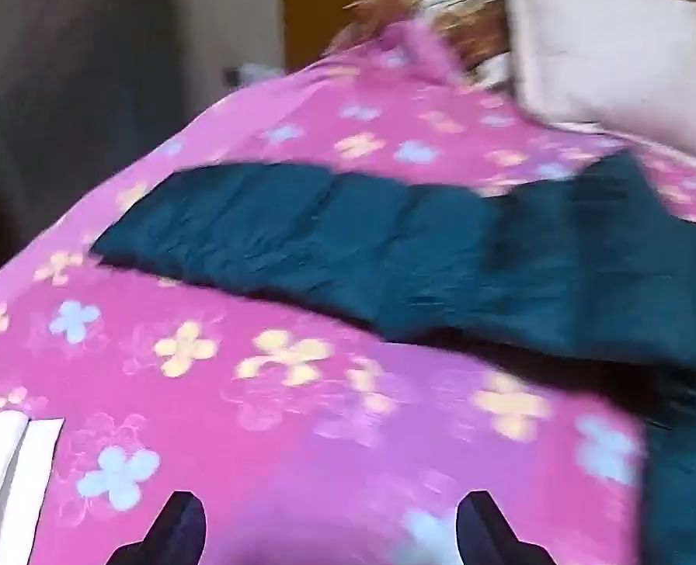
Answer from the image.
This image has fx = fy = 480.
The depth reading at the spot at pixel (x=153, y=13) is 39.2 inches.
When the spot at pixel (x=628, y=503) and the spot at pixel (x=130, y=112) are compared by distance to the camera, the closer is the spot at pixel (x=628, y=503).
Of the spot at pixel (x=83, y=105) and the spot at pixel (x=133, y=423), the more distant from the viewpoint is the spot at pixel (x=83, y=105).
